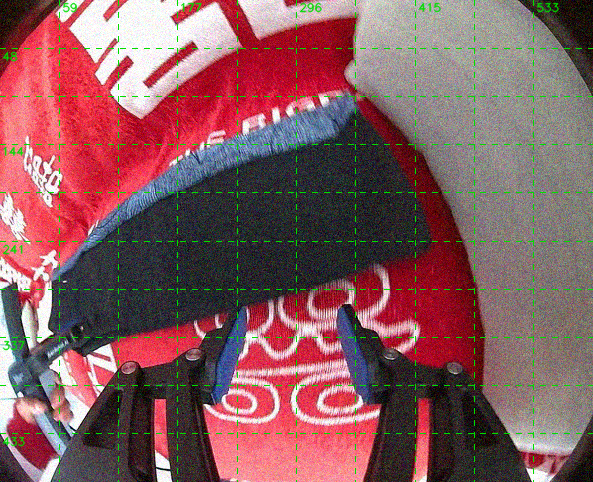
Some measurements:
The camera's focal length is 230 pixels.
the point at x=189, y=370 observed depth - 6.6 centimeters
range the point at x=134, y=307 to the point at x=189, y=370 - 20.8 centimeters
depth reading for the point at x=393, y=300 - 14.3 centimeters
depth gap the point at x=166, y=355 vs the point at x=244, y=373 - 3.0 centimeters
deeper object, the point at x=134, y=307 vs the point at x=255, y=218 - The point at x=134, y=307
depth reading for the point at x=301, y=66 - 19.0 centimeters
